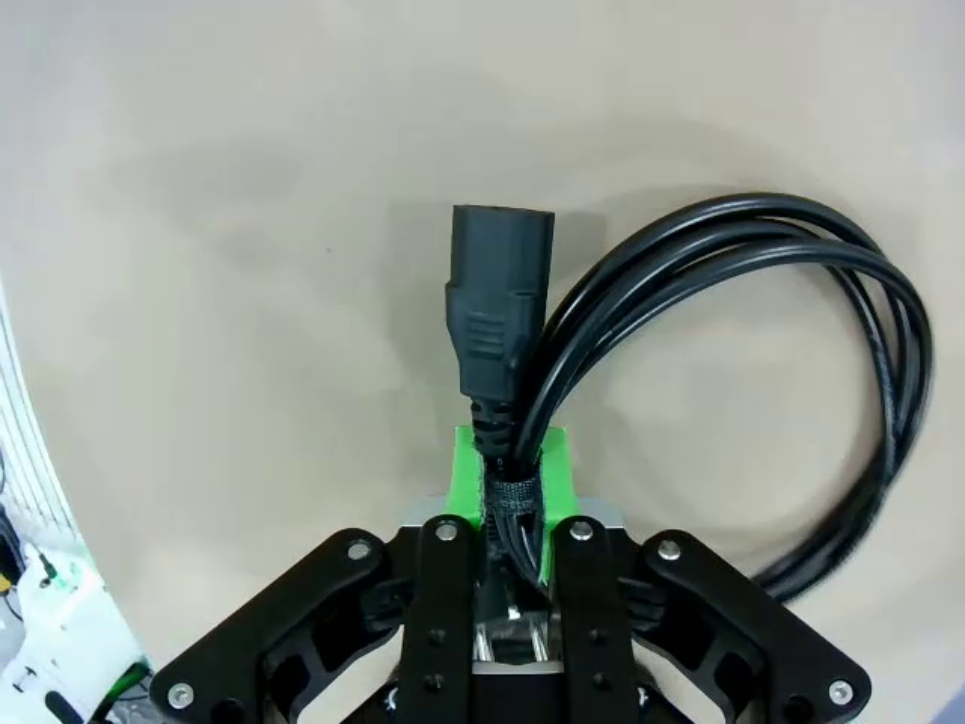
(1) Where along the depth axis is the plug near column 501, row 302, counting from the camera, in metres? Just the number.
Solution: 0.116
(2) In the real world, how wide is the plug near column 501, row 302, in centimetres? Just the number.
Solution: 2.1
